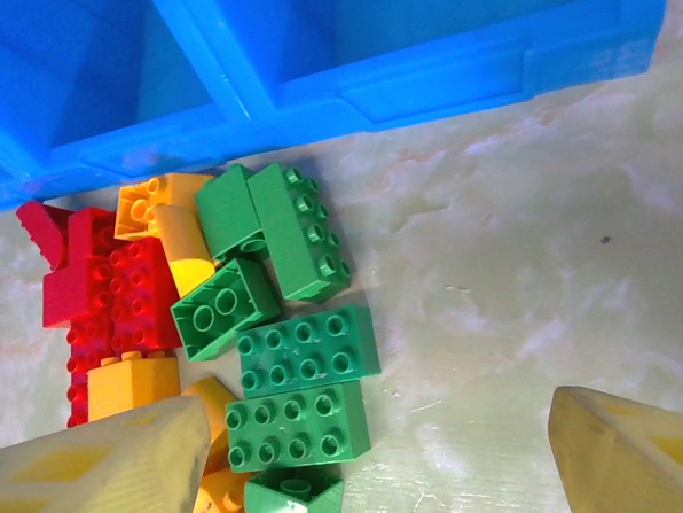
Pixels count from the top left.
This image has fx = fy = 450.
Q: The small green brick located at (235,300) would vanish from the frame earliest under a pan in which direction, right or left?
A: Right
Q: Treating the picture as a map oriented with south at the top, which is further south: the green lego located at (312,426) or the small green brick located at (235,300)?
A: The small green brick
